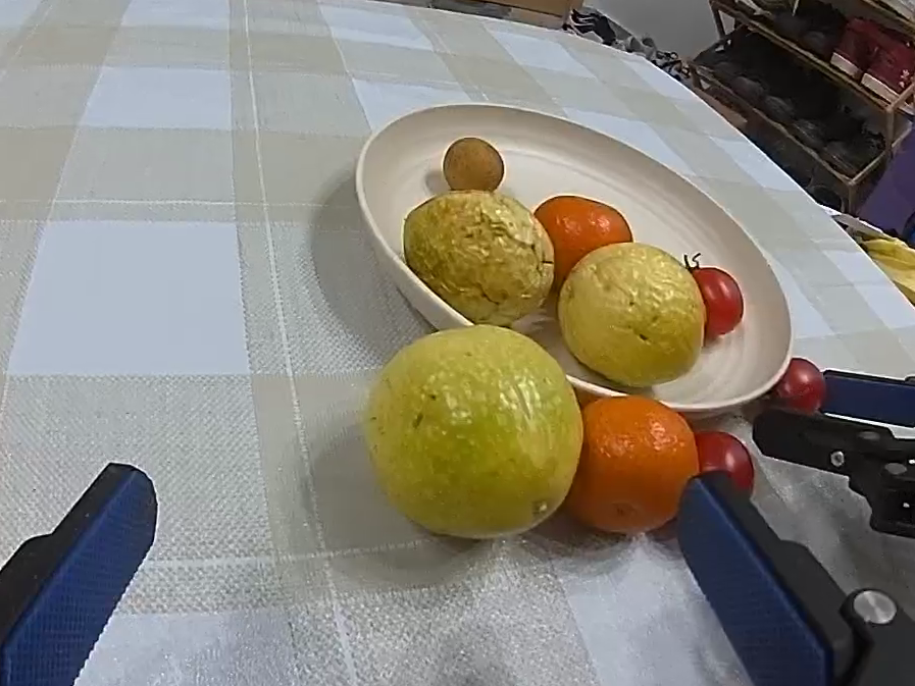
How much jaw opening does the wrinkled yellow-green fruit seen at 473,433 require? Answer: 2.4 inches
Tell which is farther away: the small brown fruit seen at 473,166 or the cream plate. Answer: The cream plate
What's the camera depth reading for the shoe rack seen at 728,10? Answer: 79.6 inches
